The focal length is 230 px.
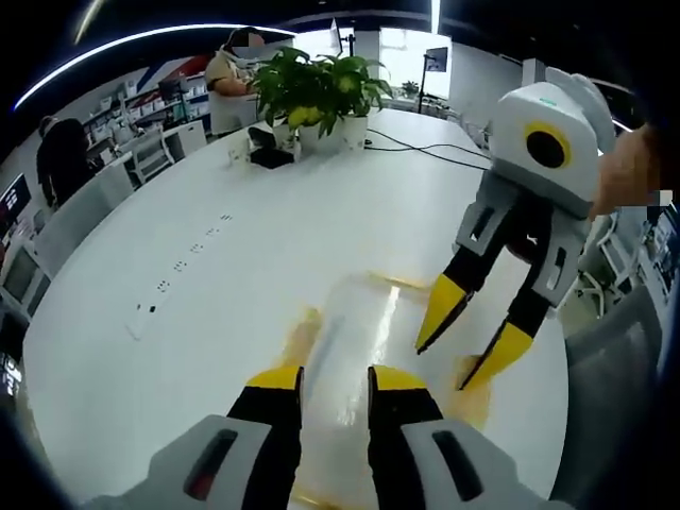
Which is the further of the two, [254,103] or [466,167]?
[254,103]

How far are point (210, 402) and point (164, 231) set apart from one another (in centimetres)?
35.6

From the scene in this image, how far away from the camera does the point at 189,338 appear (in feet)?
0.69

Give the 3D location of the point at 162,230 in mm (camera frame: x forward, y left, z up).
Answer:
(358, 357, 69)

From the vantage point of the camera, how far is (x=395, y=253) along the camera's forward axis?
0.30m

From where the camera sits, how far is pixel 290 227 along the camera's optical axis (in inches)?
13.50

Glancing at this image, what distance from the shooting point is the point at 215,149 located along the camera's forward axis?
0.72 meters

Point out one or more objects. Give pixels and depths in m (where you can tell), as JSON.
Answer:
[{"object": "latch", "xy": [476, 398], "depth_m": 0.163}, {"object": "white table", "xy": [214, 254], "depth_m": 0.304}, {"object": "clear plastic container", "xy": [356, 329]}, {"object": "potted plant", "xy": [320, 89], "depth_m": 0.414}]

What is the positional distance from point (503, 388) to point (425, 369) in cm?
10.1

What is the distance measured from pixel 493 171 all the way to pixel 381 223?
0.768 ft

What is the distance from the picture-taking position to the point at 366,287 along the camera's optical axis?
0.27 m

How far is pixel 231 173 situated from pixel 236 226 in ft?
0.86

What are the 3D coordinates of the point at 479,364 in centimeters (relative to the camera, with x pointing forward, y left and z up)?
(9.7, -8.0, -5.7)

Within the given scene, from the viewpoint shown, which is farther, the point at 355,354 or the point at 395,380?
the point at 355,354

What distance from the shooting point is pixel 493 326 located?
218 mm

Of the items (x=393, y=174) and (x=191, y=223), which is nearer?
(x=191, y=223)

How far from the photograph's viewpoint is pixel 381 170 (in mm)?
496

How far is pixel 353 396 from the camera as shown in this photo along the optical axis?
0.18 metres
